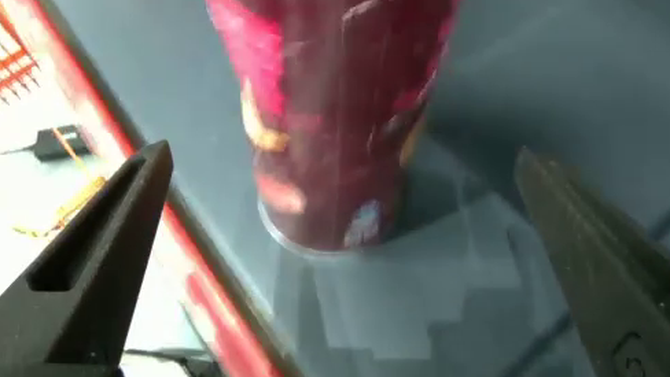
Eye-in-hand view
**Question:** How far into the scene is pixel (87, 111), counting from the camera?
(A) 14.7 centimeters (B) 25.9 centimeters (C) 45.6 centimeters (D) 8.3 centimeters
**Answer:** B

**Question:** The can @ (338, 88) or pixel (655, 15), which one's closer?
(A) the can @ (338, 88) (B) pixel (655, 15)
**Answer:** A

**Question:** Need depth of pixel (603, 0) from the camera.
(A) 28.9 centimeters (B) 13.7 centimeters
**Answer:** A

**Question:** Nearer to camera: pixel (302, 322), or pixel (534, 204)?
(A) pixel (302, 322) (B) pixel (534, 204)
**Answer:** B

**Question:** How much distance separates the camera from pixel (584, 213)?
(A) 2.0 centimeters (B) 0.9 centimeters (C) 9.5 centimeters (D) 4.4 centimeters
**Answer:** C

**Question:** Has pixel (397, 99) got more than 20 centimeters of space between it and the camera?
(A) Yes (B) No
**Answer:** B

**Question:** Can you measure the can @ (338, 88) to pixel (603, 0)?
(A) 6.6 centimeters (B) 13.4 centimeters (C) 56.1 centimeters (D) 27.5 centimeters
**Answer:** D

